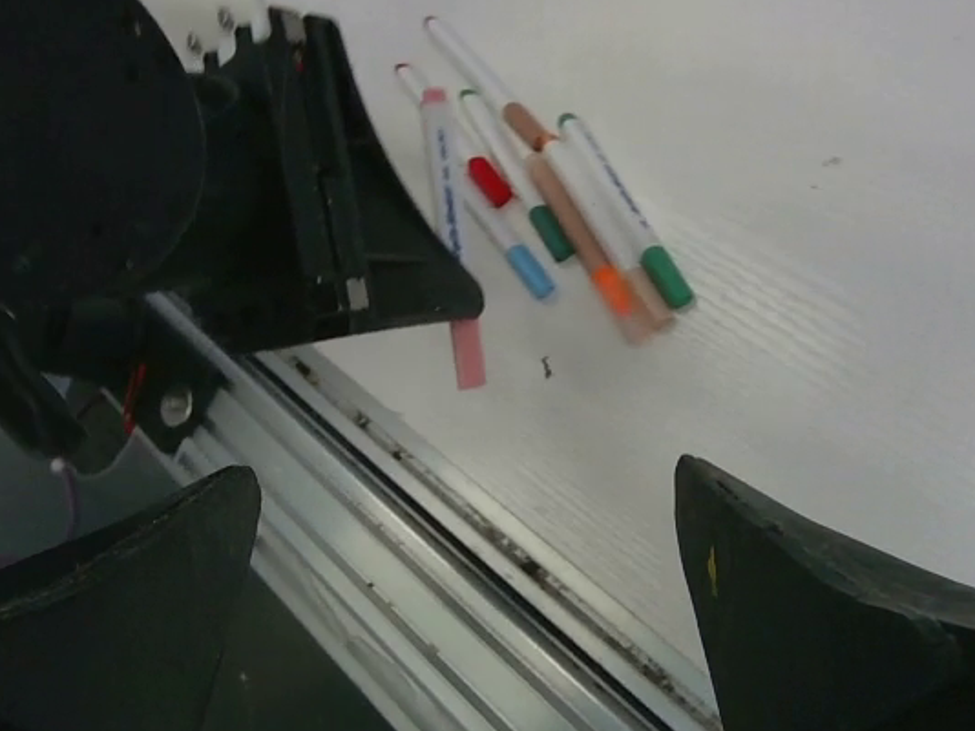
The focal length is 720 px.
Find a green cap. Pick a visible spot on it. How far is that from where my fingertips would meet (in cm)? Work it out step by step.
Where the fingertips would meet: at (463, 477), depth ≈ 14.9 cm
Green cap: at (658, 264), depth ≈ 33.7 cm
Forward = object depth - fingertip depth = 33.7 - 14.9 = 18.8 cm
Right of the fingertips ≈ 8.4 cm
Down from the fingertips ≈ -7.5 cm
Distance = sqrt(forward^2 + right^2 + down^2) = sqrt(18.8^2 + 8.4^2 + (-7.5)^2) = 21.9 cm
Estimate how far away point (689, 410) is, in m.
0.329
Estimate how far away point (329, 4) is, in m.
0.485
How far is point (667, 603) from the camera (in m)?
0.319
